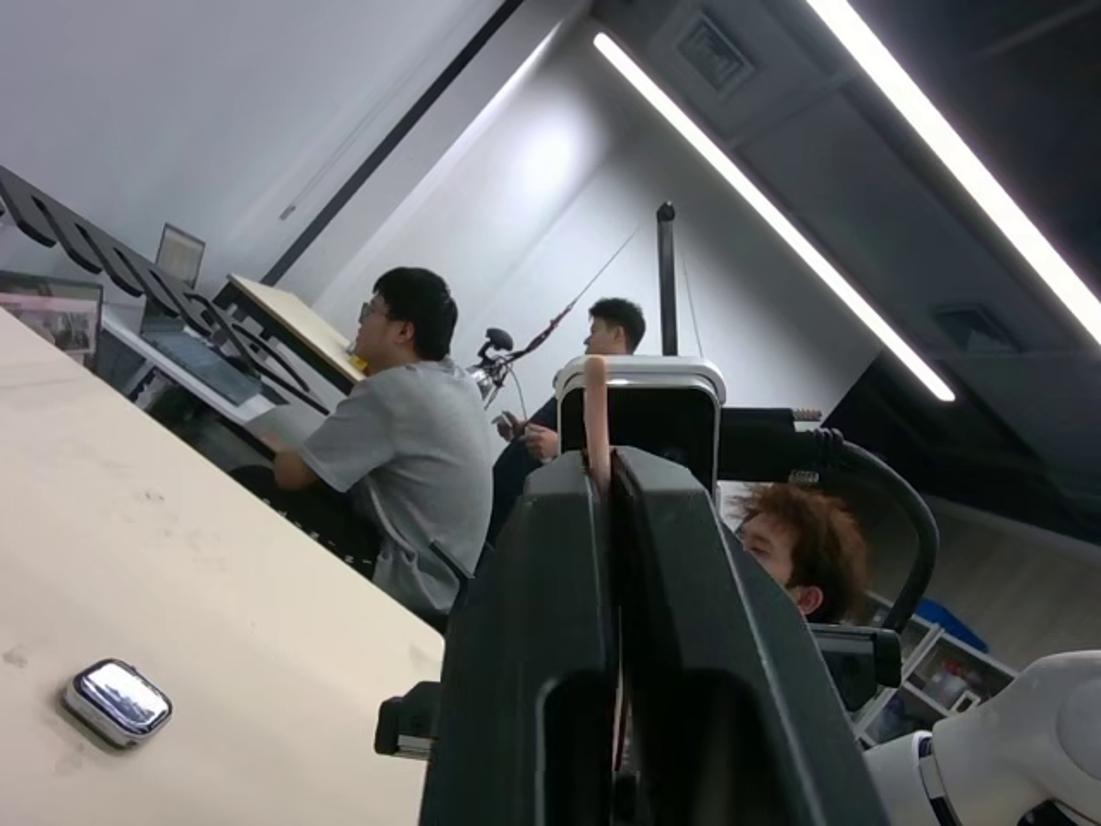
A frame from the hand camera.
The watch — depth? Give it in centimeters.
=> The depth is 26.5 centimeters.
I'm curious how wide the watch is. Give it in centimeters.
=> 3.8 centimeters
